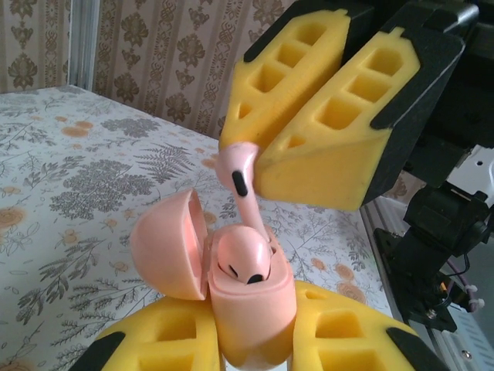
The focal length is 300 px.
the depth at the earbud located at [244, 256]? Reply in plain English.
Estimated at 6.8 centimetres.
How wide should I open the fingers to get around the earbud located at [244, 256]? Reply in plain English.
1.3 centimetres
